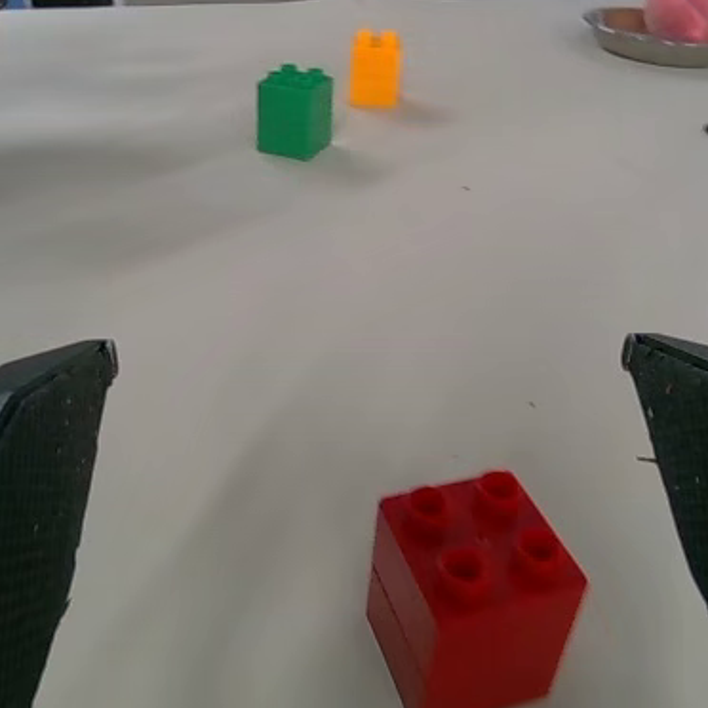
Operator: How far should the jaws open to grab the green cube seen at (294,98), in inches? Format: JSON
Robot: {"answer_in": 1.6}
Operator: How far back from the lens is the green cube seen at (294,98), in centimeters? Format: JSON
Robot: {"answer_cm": 38.8}
